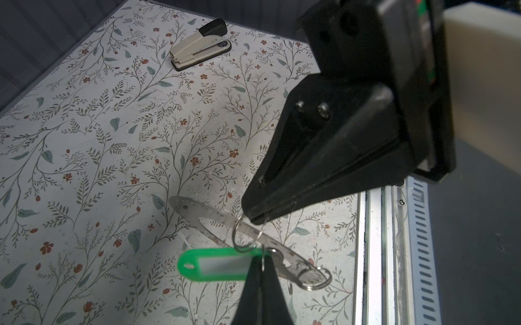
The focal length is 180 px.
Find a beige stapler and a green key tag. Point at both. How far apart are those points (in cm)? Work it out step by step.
Beige stapler: at (203, 45), depth ≈ 43.7 cm
Green key tag: at (203, 264), depth ≈ 9.1 cm
Gap in the image plane ≈ 32.8 cm
Depth gap = 43.7 − 9.1 = 34.6 cm
Straight-line distance = √(gap in the image plane² + depth gap²) = √(32.8² + 34.6²) = 47.7 cm
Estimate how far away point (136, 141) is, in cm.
35.7
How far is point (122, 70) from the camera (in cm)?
42.8
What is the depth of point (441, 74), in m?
0.07
